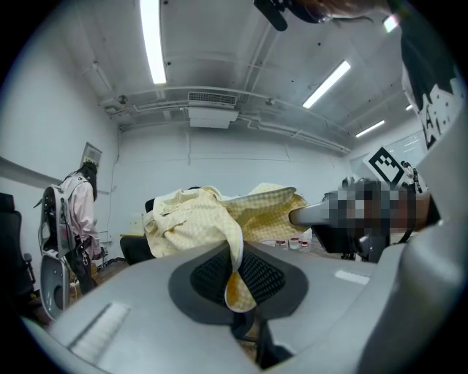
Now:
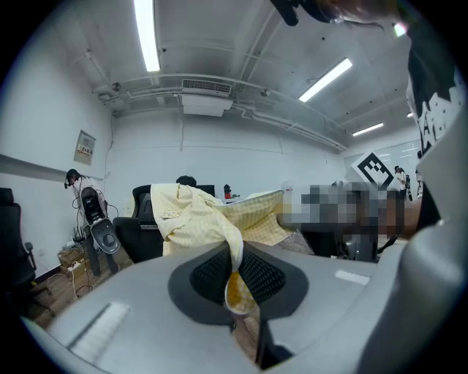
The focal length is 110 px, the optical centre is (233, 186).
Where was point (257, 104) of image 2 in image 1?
[262, 114]
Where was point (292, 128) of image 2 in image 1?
[297, 135]
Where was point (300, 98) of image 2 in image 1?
[304, 105]
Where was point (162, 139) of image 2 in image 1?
[170, 153]
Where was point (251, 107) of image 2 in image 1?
[256, 117]
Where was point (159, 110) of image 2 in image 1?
[165, 124]
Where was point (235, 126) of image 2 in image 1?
[242, 137]
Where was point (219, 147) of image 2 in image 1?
[227, 158]
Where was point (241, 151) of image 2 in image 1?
[249, 161]
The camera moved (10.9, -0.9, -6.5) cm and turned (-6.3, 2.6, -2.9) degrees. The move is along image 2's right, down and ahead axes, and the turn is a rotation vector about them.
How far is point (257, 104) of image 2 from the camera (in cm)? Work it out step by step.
Match in image 1: (262, 114)
Lens distortion: too large to triangulate
Depth ≈ 246.9 cm
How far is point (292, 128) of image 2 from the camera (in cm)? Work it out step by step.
Match in image 1: (297, 135)
Lens distortion: too large to triangulate
Depth ≈ 271.3 cm
